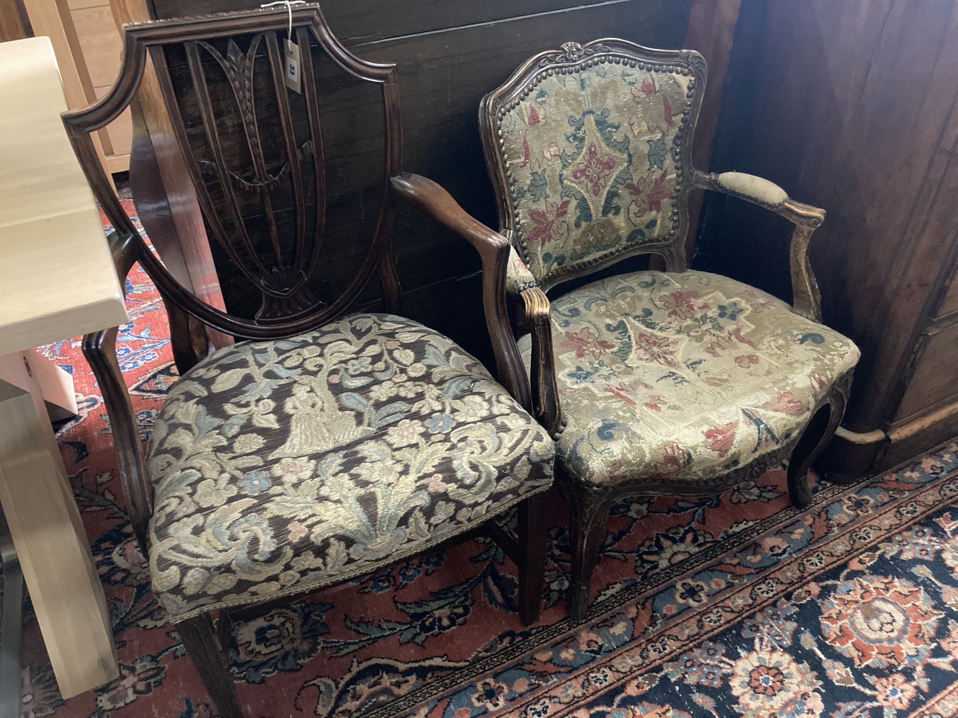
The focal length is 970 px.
How far into the scene is the carved wheat sheaf motif at (260,168), counting from the camera, in m?
Answer:
1.44
I'd like to know which is nearer the camera: pixel (331,424) or pixel (777,319).
Answer:
pixel (331,424)
Report the depth value at pixel (895,408). [m]
Answer:
1.77
How far off is pixel (287,351) from whoever took this picture, in m?
Answer:
1.47
what's the real distance the carved wheat sheaf motif at (260,168) to pixel (895,408)
[m]
Answer:
1.20
How far would I have to move to get from pixel (777,319) to pixel (331,424) in a straight line, in m?
Answer:
0.75
